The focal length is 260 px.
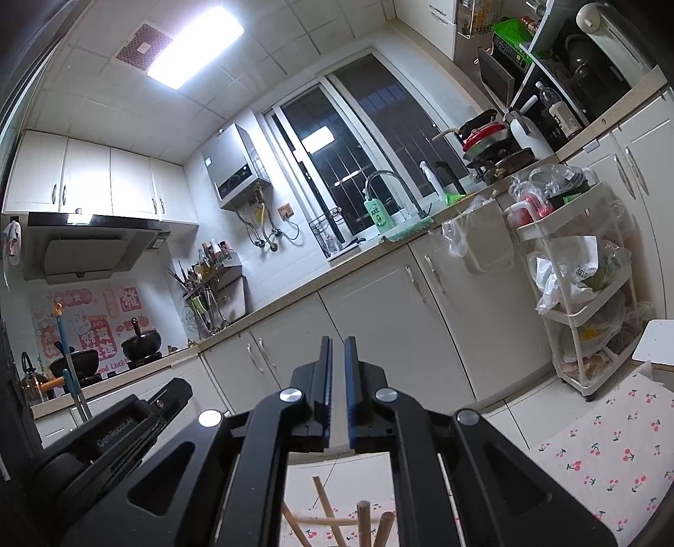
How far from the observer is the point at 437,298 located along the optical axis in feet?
2.78

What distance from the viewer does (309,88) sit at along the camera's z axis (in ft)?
5.31

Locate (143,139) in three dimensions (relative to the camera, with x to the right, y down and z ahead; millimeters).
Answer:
(-1437, -1050, 1269)

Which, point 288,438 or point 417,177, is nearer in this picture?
point 288,438

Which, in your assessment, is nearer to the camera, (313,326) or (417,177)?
(313,326)

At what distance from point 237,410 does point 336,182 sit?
4.873ft

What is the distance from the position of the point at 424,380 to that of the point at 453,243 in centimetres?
51.3

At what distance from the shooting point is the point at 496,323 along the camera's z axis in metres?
0.78

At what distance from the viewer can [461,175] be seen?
137.0cm

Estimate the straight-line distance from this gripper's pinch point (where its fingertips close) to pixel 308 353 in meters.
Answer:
0.93

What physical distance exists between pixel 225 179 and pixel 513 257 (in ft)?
5.42

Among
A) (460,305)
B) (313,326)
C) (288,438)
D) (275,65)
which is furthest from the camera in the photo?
(275,65)

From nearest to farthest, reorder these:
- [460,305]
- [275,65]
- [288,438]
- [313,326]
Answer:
[288,438]
[460,305]
[313,326]
[275,65]

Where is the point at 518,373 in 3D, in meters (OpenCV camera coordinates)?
(0.696, 0.355, 0.780)

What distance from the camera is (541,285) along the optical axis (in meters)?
0.59

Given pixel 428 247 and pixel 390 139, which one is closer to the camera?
pixel 428 247

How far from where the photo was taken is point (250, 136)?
1.61 meters

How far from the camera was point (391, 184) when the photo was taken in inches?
59.08

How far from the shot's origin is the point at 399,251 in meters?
0.88

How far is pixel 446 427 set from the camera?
0.221ft

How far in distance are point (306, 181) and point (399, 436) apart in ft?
5.82

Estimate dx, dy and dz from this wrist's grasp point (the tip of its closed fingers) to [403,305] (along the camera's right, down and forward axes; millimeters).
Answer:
(226, 46, 760)

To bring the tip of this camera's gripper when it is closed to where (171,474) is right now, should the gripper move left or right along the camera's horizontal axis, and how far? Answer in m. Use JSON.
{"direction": "left", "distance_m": 0.048}

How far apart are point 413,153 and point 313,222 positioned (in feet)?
2.56

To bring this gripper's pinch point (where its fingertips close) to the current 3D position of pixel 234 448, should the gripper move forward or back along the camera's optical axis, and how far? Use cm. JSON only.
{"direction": "back", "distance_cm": 6.6}

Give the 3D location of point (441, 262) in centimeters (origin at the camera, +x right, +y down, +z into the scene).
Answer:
(34.4, -6.6, 82.5)

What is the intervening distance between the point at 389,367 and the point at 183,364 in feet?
3.15
